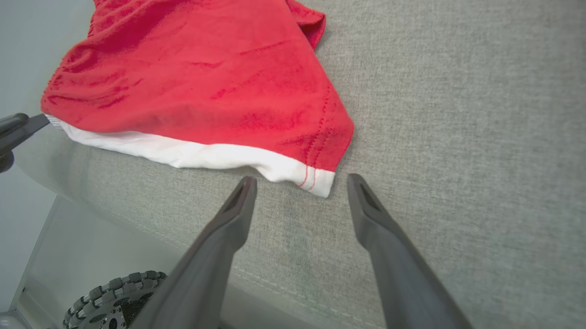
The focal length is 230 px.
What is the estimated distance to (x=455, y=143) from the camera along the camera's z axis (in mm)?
94

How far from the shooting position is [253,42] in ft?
0.496

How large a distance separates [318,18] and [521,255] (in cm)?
14.9

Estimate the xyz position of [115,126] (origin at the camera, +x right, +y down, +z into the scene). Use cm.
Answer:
(-15.0, -3.2, 18.8)

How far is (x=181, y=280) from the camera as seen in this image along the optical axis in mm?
60

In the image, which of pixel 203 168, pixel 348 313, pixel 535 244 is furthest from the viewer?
pixel 203 168

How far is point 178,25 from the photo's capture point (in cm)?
19.4

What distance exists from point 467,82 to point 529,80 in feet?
0.071

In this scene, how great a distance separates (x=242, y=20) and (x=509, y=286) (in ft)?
0.676

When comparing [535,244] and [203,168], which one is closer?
[535,244]

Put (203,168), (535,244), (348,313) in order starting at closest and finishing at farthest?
(535,244) < (348,313) < (203,168)

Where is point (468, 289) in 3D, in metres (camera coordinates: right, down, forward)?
(0.070, 0.050, 0.087)

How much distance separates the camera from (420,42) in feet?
0.360

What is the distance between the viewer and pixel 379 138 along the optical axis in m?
0.109

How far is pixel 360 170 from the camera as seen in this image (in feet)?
0.366

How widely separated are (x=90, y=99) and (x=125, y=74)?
0.040 meters

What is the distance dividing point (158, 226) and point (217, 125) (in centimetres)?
10.0

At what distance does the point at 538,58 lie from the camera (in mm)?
86

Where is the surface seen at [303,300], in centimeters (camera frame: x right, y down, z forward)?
(0.6, 7.6, 12.6)

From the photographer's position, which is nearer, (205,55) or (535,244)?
(535,244)

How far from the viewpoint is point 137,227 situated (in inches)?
7.59

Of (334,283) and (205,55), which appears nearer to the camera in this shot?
(334,283)

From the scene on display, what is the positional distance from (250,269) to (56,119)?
233 mm
